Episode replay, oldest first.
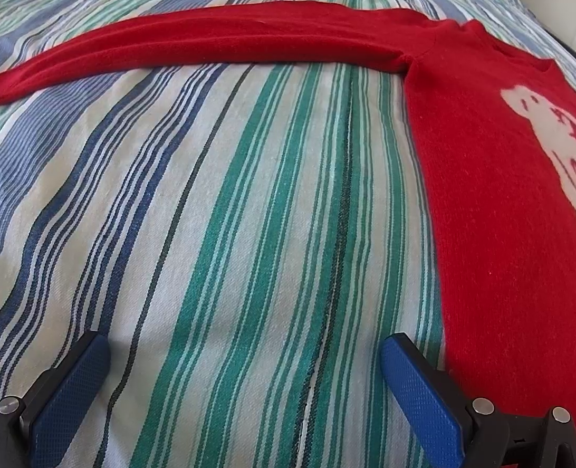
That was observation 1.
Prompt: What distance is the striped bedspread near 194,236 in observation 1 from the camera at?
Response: 10.9 centimetres.

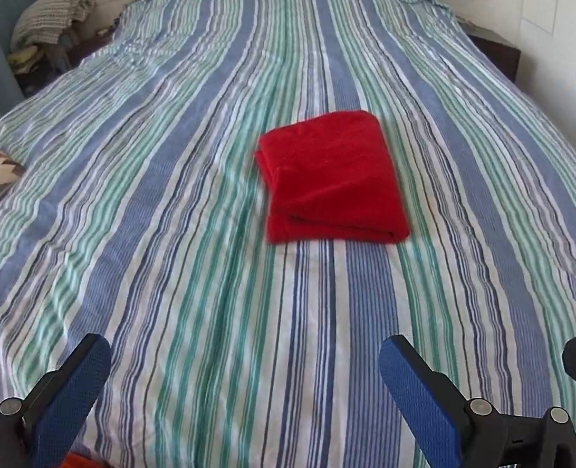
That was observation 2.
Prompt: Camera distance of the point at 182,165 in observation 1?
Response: 12.6 centimetres.

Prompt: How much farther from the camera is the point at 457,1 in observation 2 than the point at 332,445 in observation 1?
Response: 122.7 centimetres.

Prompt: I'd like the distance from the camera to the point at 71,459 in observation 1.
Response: 6.3 centimetres.

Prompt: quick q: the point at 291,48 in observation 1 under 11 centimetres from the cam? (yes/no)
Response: No.

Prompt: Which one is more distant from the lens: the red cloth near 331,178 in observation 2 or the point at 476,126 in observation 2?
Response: The point at 476,126 in observation 2.

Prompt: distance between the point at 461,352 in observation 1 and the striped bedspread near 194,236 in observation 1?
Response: 10.2 centimetres.

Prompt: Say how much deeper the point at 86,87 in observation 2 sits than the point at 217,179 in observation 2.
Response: 38.5 centimetres.

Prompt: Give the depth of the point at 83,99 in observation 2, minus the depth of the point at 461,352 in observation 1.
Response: 67.2 centimetres.

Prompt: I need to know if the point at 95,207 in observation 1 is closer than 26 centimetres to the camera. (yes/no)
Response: Yes.

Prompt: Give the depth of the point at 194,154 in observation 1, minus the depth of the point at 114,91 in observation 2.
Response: -64.2 centimetres.

